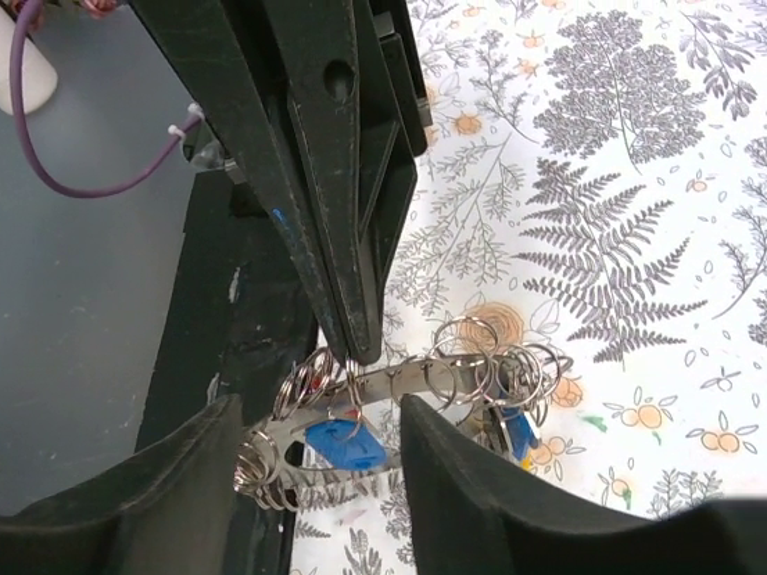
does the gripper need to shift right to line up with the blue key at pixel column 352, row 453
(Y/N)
Y
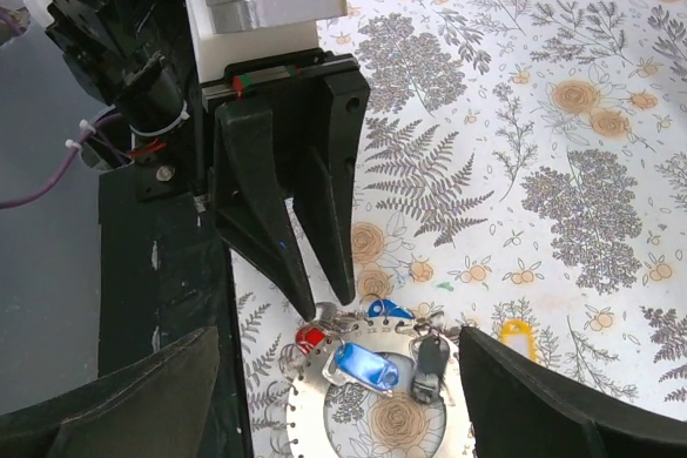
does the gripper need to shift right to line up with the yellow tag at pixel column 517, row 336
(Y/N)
Y
